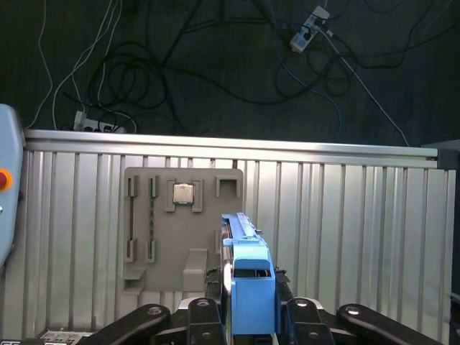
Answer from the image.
[INFO] the processor chip width estimate: 1.3 inches.
[INFO] the grey fixture plate distance from lens: 19.5 inches.
[INFO] Euclidean the ribbed metal tabletop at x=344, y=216–the grey fixture plate at x=161, y=244: 13.0 inches.
[INFO] camera range to the processor chip: 19.1 inches.
[INFO] est. distance the disk at x=249, y=284 to the processor chip at x=182, y=192: 14.3 inches.
[INFO] farther from camera (the disk vs the ribbed metal tabletop): The ribbed metal tabletop.
